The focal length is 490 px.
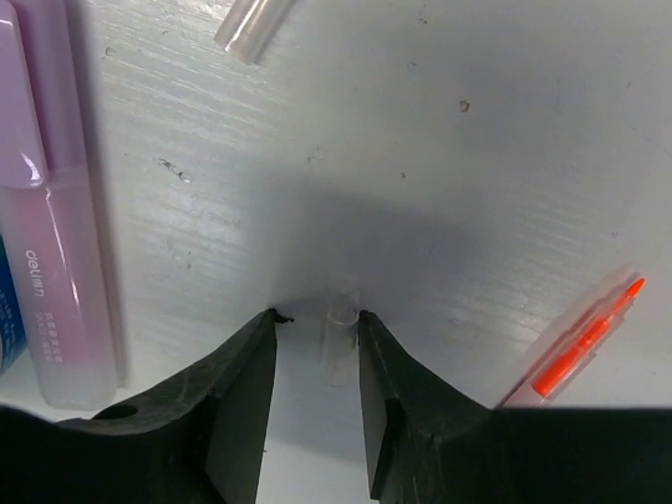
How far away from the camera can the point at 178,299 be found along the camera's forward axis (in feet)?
0.468

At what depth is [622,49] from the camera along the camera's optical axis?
0.373 ft

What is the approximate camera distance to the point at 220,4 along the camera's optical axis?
111 millimetres

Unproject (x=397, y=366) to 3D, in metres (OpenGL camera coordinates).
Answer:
(0.013, -0.024, -0.100)

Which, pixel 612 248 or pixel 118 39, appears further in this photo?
pixel 612 248

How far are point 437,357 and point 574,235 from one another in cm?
5.3

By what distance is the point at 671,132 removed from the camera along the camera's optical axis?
12.2 cm

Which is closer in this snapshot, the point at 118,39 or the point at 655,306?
the point at 118,39

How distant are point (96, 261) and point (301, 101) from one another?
7.0cm

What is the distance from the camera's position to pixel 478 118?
121 millimetres

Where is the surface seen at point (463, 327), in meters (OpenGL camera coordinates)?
(0.038, -0.023, -0.146)

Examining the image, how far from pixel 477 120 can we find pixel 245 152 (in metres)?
0.058

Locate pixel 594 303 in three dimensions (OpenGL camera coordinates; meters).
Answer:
(0.076, -0.015, -0.142)

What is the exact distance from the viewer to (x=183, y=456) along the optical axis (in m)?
0.068

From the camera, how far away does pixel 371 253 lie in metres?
0.136

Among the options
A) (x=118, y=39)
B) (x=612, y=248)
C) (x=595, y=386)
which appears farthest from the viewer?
(x=595, y=386)

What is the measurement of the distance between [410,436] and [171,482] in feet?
0.104

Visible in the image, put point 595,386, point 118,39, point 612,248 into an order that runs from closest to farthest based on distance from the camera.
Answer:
point 118,39 → point 612,248 → point 595,386

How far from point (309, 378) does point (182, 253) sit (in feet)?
0.183

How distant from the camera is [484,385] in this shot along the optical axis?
0.155 meters

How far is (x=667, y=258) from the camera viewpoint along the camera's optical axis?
0.136 metres

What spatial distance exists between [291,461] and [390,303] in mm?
72

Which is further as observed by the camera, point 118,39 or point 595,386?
point 595,386
